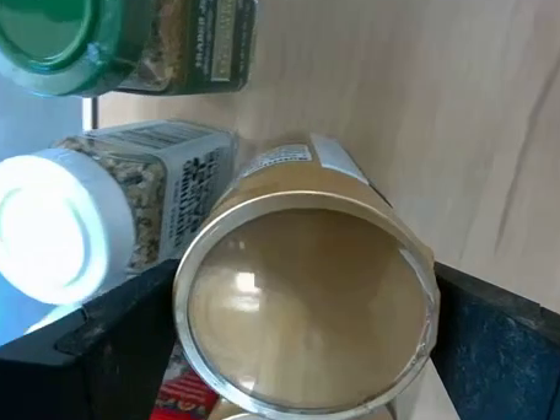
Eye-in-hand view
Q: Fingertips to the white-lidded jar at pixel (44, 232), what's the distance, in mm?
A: 67mm
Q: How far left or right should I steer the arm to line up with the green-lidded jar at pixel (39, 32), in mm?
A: 61mm left
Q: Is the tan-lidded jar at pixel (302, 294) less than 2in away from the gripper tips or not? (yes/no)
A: Yes
